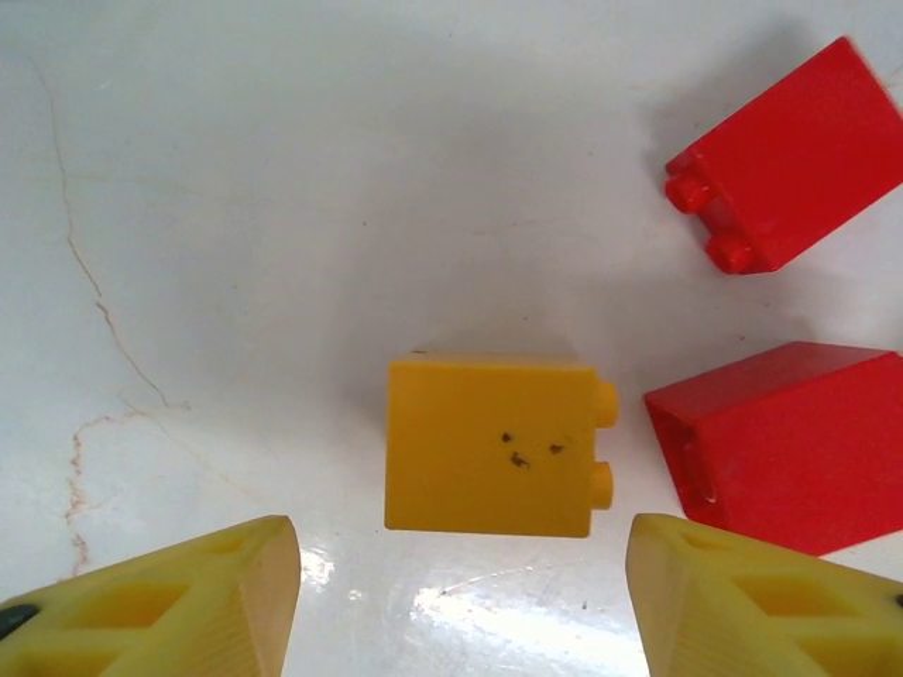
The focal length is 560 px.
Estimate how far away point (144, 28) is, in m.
0.133
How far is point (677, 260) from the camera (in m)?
0.129
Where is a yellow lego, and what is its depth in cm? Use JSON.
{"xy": [487, 444], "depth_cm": 10.0}
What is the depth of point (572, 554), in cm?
13.4
